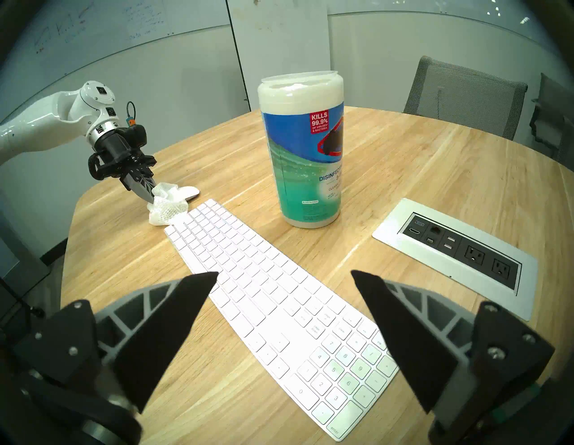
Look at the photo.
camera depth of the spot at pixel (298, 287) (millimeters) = 275
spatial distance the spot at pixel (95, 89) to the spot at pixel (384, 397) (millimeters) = 664
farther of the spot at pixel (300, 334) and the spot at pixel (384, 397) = spot at pixel (300, 334)
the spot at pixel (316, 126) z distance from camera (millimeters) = 246
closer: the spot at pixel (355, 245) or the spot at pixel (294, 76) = spot at pixel (294, 76)
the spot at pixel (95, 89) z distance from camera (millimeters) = 354
